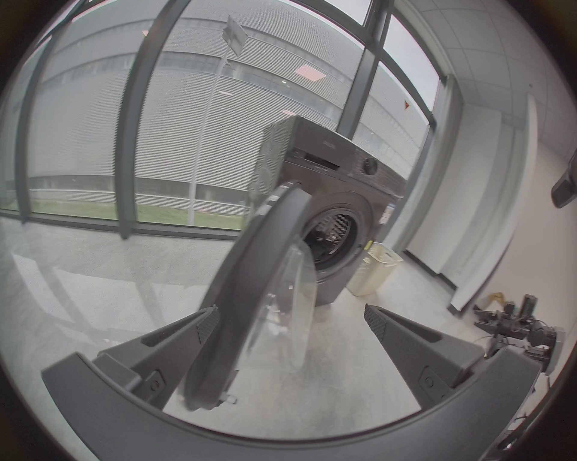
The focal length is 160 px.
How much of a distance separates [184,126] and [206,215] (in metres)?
0.646

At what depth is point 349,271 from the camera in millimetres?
766

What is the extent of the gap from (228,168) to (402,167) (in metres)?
1.982

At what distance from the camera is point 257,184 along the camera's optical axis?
22.76 inches

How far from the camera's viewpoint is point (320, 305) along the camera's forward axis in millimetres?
888

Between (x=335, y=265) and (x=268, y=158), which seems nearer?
(x=268, y=158)

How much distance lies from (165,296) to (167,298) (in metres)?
0.019

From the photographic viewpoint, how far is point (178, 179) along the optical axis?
89.2 cm

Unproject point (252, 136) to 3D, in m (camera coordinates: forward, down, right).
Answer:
(0.939, -0.625, -0.238)

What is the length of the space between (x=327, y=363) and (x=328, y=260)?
1.649 feet

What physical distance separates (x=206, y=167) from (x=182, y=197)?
282 millimetres

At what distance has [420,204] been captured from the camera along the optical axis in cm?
171.8

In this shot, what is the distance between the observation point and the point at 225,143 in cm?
89.8

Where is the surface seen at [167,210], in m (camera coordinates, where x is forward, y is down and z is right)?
(0.962, -0.137, -0.878)

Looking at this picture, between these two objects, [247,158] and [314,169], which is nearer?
[314,169]

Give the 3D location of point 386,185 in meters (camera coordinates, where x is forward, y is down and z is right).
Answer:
(0.526, -0.168, 0.376)

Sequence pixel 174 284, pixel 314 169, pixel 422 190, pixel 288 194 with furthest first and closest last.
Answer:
pixel 422 190 → pixel 174 284 → pixel 314 169 → pixel 288 194

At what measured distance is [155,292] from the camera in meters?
0.590

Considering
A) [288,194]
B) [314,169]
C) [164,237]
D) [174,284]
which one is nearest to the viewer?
[288,194]

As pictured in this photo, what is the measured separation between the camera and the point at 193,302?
643mm

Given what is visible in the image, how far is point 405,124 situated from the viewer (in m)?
1.270

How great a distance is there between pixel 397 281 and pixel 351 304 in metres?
0.881

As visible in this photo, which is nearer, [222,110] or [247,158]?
[222,110]
